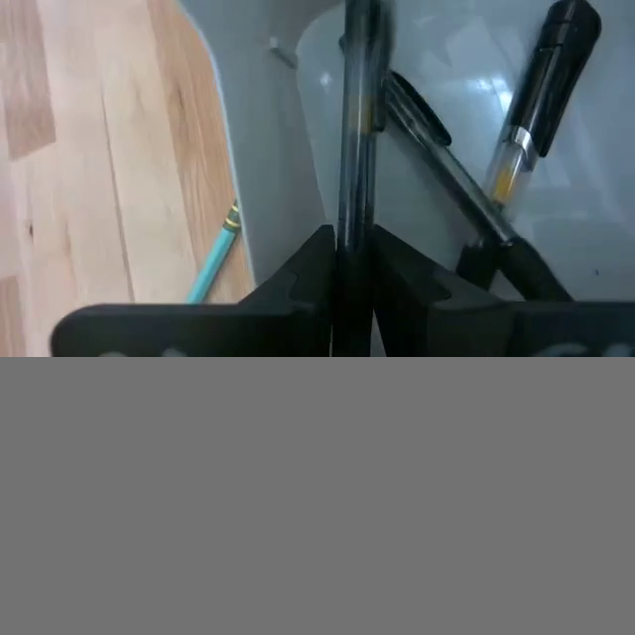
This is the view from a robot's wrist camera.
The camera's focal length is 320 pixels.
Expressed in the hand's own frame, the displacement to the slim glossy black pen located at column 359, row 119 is 1 millimeter right, 40 millimeters up and 8 millimeters back.
